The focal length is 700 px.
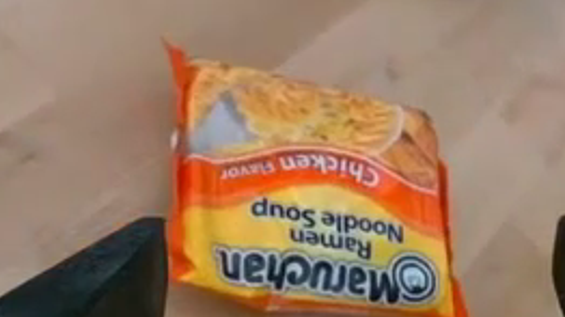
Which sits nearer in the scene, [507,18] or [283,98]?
[283,98]

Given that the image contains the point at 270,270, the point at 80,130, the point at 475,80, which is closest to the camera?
the point at 270,270

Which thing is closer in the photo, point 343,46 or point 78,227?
point 78,227

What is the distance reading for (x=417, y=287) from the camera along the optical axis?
0.295 m

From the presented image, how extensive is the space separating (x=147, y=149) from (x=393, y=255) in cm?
11.8

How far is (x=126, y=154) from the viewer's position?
31.2 centimetres

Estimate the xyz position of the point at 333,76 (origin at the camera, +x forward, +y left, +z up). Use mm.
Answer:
(370, -27, 44)

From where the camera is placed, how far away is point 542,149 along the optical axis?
0.395 meters

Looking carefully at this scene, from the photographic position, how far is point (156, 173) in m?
0.313

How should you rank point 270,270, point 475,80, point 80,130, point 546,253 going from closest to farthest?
point 270,270 < point 80,130 < point 546,253 < point 475,80

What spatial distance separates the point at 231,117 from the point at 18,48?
105 mm

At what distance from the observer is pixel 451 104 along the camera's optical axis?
1.275 feet

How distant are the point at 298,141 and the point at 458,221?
0.103 m

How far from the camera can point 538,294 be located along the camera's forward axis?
34.9 cm

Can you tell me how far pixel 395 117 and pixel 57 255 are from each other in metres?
0.161

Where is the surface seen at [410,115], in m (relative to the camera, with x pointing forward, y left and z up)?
(0.333, -0.062, 0.021)

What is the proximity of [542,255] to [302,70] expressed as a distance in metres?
0.158

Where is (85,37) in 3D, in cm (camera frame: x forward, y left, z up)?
(33.2, 9.3, 5.7)

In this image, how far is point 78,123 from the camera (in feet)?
1.022

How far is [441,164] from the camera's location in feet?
1.082

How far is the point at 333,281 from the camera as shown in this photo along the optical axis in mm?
283

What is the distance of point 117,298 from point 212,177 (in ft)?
0.656

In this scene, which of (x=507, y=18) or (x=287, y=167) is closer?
(x=287, y=167)
